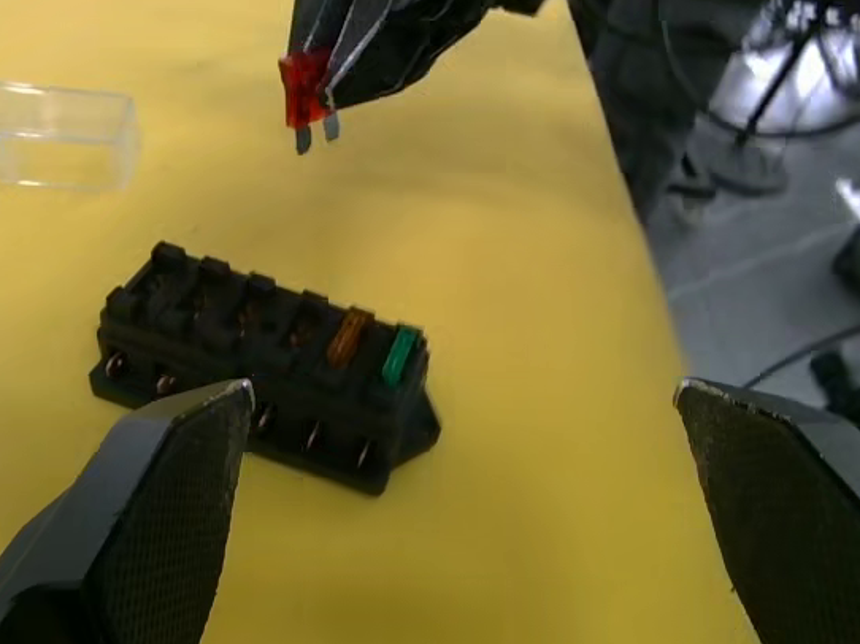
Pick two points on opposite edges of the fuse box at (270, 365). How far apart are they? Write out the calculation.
Physical span ≈ 10.2 cm
Edge pixels: (105, 305), (440, 428)
Span in the image = √((440 − 105)² + (428 − 305)²) = 357 px
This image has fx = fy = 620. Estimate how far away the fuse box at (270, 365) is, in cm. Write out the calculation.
Distance from the camera = focal length × physical span / span in the image = 620 × 10.2 / 357 = 17.7 cm
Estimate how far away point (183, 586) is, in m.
0.072
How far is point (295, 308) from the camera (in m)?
0.179
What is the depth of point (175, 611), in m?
0.070
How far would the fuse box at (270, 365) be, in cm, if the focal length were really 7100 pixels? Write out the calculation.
Distance from the camera = focal length × physical span / span in the image = 7100 × 10.2 / 357 = 202.9 cm
